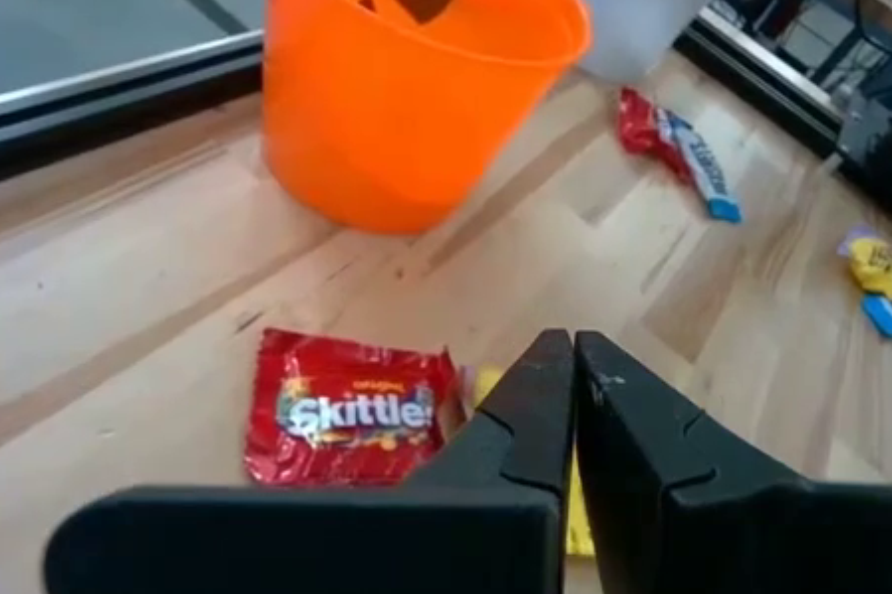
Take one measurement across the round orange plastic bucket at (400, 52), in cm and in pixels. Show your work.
Physical size ~ 13.2 cm
Edge pixels: (265, 61), (579, 61)
Size in pixels = 579 - 265 = 314 px
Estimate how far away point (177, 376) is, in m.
0.230
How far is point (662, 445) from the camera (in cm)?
6.7
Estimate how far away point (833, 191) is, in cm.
58.5
